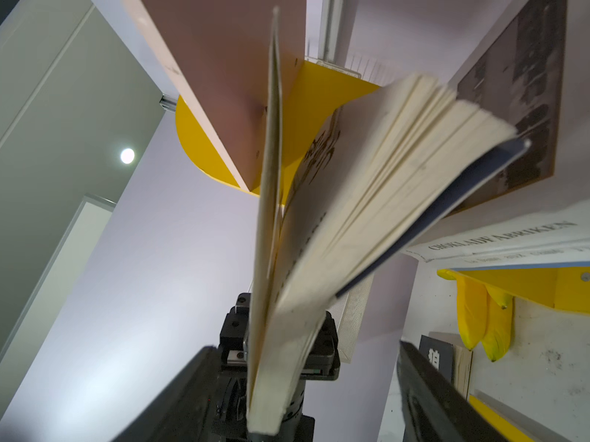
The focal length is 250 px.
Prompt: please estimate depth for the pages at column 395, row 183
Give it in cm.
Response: 7cm.

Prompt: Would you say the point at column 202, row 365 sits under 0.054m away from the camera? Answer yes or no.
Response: no

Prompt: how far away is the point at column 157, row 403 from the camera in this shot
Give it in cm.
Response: Roughly 7cm.

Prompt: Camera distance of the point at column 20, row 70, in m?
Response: 1.30m from the camera.

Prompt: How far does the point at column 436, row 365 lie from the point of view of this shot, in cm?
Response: Approximately 45cm.

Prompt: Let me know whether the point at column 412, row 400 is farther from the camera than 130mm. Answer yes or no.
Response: no

